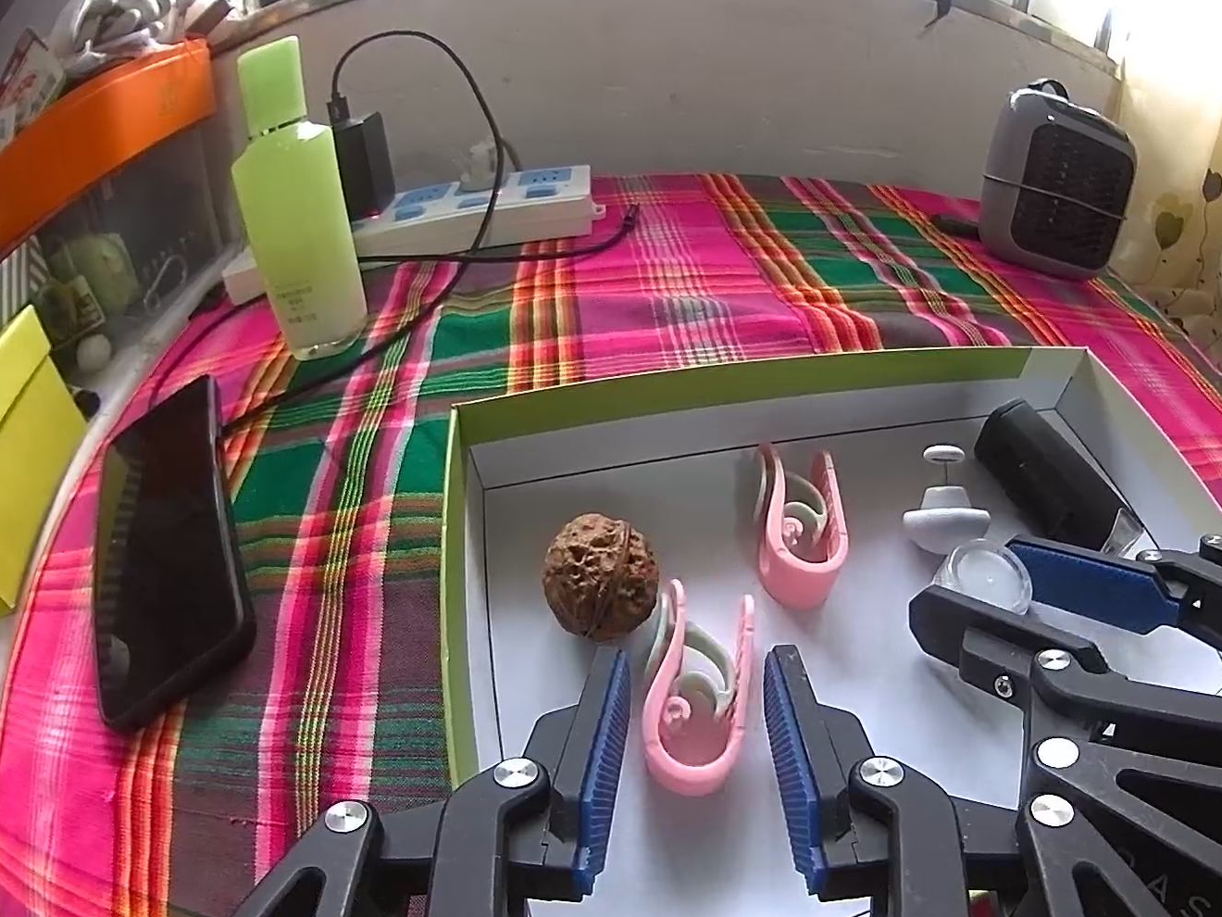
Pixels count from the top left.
Operator: For the power strip and the walnut to be equally far from the camera by moving only the walnut, should the walnut go toward the camera or away from the camera?
(A) away from the camera
(B) toward the camera
Robot: A
Operator: If you crop this photo a little at a time from the bottom edge, which of the power strip or the walnut gets cut off first?
(A) the power strip
(B) the walnut
Robot: B
Operator: Cropping away the lower part of the picture bit by bit, which of the power strip or the walnut is the last to remain?
(A) the walnut
(B) the power strip
Robot: B
